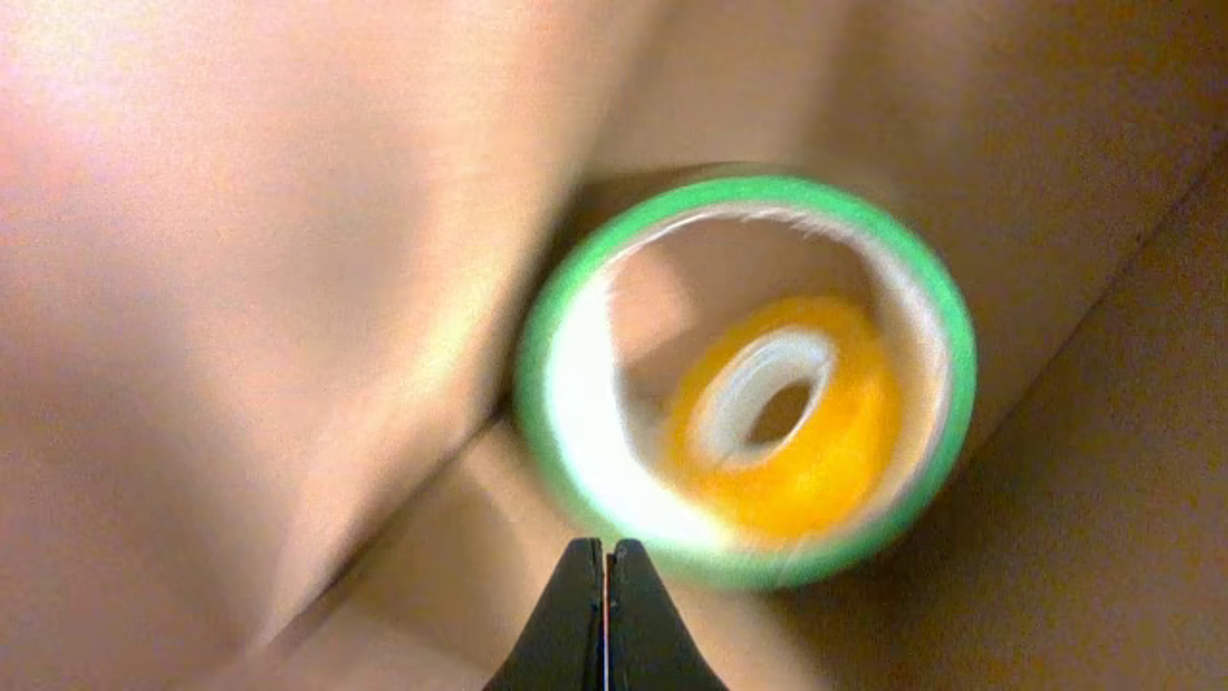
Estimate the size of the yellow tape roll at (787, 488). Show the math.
Physical size ≈ 5.9 cm
Edges: (725, 516), (856, 306)
Size in the image = √((856 − 725)² + (516 − 306)²) = 248 px
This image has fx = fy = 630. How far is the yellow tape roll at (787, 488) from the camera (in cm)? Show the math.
Distance = focal length × physical size ÷ size in the image = 630 × 5.9 ÷ 248 = 15.0 cm
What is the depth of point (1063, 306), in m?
0.158
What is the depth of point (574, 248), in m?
0.173
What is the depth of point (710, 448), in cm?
15.8
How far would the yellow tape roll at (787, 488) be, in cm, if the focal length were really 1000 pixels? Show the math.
Distance = focal length × physical size ÷ size in the image = 1000 × 5.9 ÷ 248 = 23.8 cm
